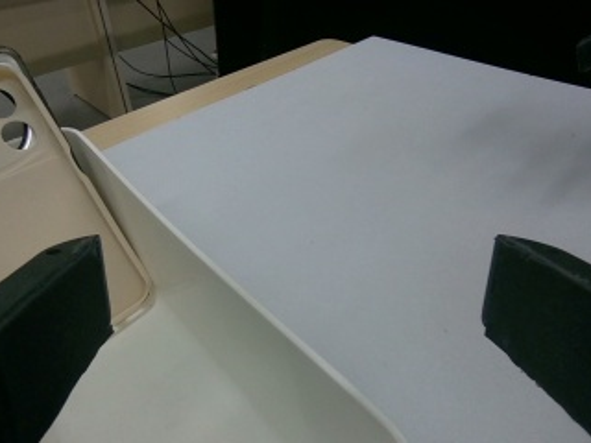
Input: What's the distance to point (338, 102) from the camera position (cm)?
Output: 50.1 centimetres from the camera.
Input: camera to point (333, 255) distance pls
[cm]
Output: 30.5 centimetres, roughly.
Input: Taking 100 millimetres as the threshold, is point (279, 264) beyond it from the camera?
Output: yep
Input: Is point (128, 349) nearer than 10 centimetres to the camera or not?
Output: nope
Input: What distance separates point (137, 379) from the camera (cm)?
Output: The camera is 22.4 centimetres from point (137, 379).
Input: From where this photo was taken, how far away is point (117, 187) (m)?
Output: 0.221 metres from the camera.
